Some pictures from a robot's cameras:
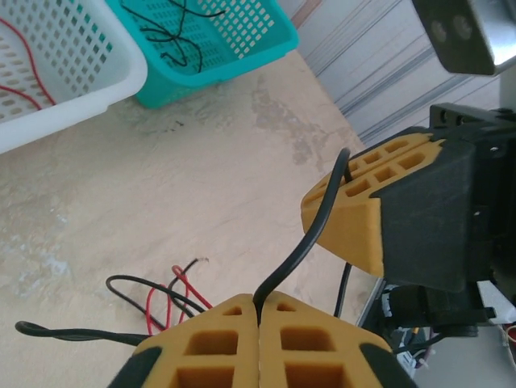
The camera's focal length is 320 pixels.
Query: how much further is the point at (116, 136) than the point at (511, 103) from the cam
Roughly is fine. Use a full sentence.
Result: Compared with the point at (511, 103), the point at (116, 136) is farther from the lens by 0.22 m.
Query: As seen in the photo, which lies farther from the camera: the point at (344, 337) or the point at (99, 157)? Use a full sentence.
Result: From the camera's viewpoint, the farther of the point at (344, 337) and the point at (99, 157) is the point at (99, 157).
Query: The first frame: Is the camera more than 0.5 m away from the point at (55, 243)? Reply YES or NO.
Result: NO
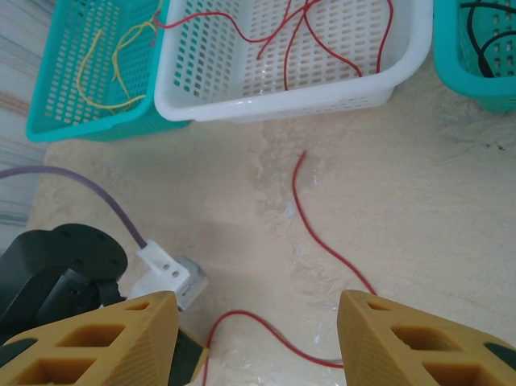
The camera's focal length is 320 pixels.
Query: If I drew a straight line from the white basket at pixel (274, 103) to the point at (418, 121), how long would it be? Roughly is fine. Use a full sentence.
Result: In the real scene, the white basket at pixel (274, 103) and the point at (418, 121) are separated by 0.15 m, point to point.
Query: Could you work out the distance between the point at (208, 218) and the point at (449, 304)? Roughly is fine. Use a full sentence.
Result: In the real scene, the point at (208, 218) and the point at (449, 304) are separated by 0.27 m, point to point.
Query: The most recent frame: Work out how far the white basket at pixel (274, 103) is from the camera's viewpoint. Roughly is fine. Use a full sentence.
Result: The white basket at pixel (274, 103) appears at a camera distance of 0.27 m.
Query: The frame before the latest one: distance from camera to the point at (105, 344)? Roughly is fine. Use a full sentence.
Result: The camera depth at the point at (105, 344) is 0.27 m.
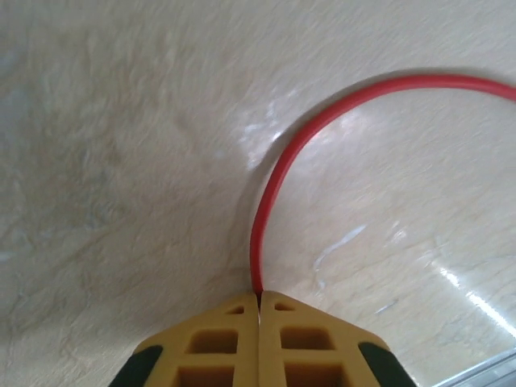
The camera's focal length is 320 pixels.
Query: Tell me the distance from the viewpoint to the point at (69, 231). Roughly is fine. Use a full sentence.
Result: The point at (69, 231) appears at a camera distance of 0.07 m.
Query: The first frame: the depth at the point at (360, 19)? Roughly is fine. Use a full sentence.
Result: The distance between the lens and the point at (360, 19) is 0.62 m.
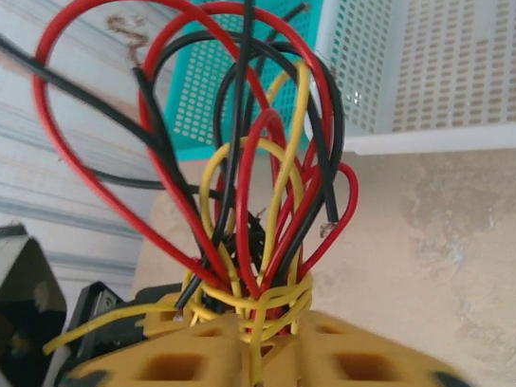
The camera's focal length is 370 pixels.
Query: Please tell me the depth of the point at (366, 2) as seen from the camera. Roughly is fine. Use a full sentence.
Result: From where the picture was taken, the point at (366, 2) is about 0.42 m away.
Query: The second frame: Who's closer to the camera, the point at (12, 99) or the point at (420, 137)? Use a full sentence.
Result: Out of the point at (12, 99) and the point at (420, 137), closest to the camera is the point at (420, 137).
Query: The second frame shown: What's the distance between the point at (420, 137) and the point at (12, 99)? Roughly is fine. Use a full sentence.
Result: Measured point to point, the point at (420, 137) and the point at (12, 99) are 0.74 m apart.
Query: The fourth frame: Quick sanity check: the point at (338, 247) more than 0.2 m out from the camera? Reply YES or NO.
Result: YES
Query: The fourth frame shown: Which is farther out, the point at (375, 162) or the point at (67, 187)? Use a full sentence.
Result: Looking at the point at (375, 162) and the point at (67, 187), the one further back is the point at (67, 187).
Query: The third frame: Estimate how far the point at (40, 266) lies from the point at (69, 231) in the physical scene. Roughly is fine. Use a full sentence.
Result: The real-world distance between the point at (69, 231) and the point at (40, 266) is approximately 0.01 m.
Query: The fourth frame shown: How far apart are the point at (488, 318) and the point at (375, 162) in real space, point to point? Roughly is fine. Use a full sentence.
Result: Measured point to point, the point at (488, 318) and the point at (375, 162) are 0.19 m apart.
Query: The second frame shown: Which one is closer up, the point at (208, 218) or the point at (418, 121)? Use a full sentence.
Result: Of the point at (208, 218) and the point at (418, 121), the lower depth value goes to the point at (418, 121).
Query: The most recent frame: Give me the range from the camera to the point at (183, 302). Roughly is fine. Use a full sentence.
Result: Relative to the camera, the point at (183, 302) sits at a depth of 0.14 m.
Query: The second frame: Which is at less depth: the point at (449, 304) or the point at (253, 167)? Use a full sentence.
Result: In the comparison between the point at (449, 304) and the point at (253, 167), the closer to the camera is the point at (449, 304).
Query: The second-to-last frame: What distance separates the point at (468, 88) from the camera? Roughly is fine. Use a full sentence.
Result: The point at (468, 88) is at a depth of 0.08 m.
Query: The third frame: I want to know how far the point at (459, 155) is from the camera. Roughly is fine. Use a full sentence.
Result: The point at (459, 155) is at a depth of 0.09 m.
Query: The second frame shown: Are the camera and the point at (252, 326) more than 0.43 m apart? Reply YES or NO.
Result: NO
